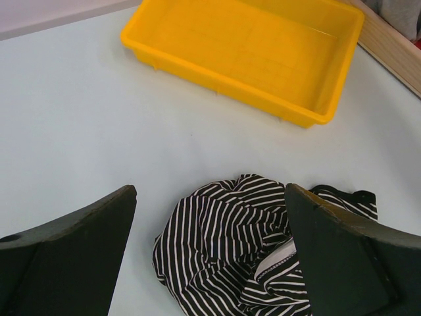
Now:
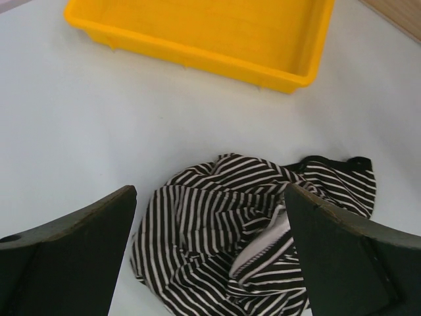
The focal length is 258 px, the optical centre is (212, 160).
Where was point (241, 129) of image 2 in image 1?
[262, 154]
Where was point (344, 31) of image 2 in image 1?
[358, 80]
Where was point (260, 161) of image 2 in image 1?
[278, 184]
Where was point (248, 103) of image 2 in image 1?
[270, 132]
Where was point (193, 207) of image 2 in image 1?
[217, 217]
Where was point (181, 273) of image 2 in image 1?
[198, 277]
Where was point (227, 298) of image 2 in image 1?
[237, 306]
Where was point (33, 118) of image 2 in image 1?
[75, 120]
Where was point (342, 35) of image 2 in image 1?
[356, 84]
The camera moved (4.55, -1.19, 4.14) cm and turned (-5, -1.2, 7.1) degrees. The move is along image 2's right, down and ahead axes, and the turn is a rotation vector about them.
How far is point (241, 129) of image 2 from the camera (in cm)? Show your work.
In image 1: (262, 154)
Lens distortion: small
Corrected for the turn = (262, 154) rotated by (5, 1.2, -7.1) degrees = (265, 125)
Shift in x = 265 − 241 = 24 px
Pixels from centre = 265 − 212 = 53 px
Depth = (focal length × move right − pixels from centre × move ahead) ÷ shift = (258 × 4.55 − 53 × 4.14) ÷ 24 = (1173.9 − 219.42) ÷ 24 = 954.48 ÷ 24 = 39.8 cm
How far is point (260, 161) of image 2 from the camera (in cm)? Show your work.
In image 1: (278, 184)
Lens distortion: small
Corrected for the turn = (278, 184) rotated by (5, 1.2, -7.1) degrees = (285, 153)
Shift in x = 285 − 260 = 25 px
Pixels from centre = 285 − 212 = 73 px
Depth = (focal length × move right − pixels from centre × move ahead) ÷ shift = (258 × 4.55 − 73 × 4.14) ÷ 25 = (1173.9 − 302.22) ÷ 25 = 871.68 ÷ 25 = 34.9 cm
